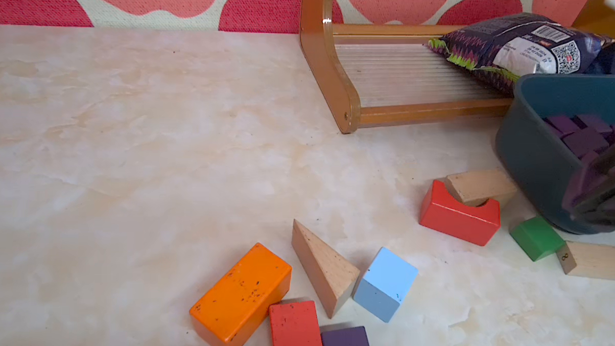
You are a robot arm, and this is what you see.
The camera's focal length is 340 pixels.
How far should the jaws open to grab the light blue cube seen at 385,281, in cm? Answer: 2.9 centimetres
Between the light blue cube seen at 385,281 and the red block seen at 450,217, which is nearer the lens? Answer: The light blue cube
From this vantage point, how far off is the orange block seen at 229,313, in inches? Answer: 7.7 inches
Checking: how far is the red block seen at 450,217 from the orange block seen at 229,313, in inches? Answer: 7.3 inches
